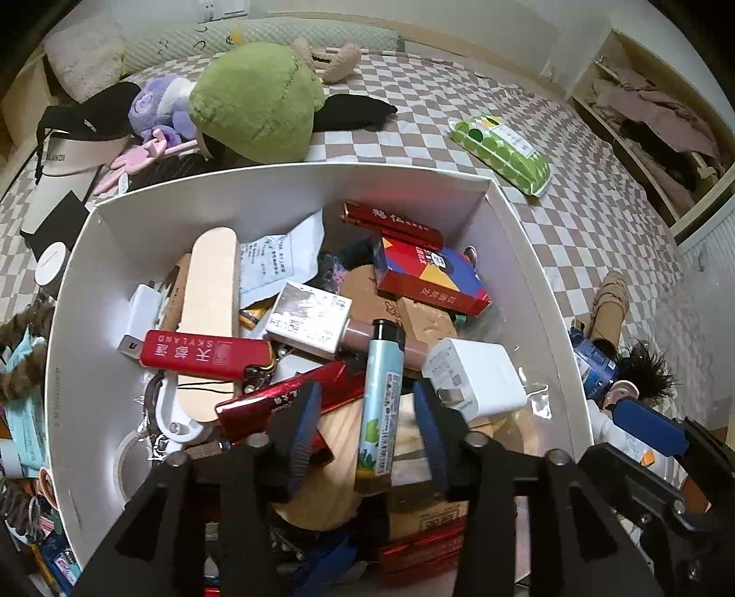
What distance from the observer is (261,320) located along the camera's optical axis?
0.545 ft

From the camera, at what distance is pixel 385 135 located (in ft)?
1.203

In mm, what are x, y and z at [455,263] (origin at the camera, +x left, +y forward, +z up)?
(-72, 216, 41)

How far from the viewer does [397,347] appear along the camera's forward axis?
0.127 metres

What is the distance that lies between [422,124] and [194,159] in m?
0.369

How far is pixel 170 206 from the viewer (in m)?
0.150

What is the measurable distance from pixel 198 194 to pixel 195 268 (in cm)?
5.0

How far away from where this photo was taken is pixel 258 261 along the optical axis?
17.1cm

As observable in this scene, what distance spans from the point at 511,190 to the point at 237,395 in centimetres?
46.1

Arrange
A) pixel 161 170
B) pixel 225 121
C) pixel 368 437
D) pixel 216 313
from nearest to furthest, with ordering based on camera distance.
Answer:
pixel 368 437, pixel 216 313, pixel 225 121, pixel 161 170

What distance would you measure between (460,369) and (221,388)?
0.118 meters

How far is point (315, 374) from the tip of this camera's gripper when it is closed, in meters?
0.025

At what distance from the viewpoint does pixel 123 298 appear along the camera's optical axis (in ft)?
0.550

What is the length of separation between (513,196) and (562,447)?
0.377 metres

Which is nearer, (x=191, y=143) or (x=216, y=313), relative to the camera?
(x=216, y=313)

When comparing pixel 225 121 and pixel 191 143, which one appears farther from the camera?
pixel 191 143

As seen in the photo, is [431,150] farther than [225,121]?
Yes

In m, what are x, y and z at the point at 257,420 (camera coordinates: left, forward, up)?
(0.049, 0.116, -0.048)

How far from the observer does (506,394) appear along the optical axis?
131 millimetres

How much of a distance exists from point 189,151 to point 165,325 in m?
0.292

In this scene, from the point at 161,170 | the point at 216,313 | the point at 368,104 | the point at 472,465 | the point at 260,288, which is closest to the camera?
the point at 472,465

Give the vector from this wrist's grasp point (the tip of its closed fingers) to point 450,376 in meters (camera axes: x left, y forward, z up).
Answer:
(-0.042, 0.000, 0.005)

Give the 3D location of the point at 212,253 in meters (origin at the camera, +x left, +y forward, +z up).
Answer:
(0.102, 0.166, 0.041)

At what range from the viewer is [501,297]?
199 millimetres

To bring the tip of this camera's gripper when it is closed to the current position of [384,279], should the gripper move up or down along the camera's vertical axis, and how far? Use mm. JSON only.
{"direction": "up", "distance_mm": 57}

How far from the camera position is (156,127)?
0.259m

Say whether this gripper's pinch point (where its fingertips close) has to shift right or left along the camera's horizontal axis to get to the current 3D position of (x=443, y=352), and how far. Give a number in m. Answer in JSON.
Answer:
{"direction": "right", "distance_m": 0.040}
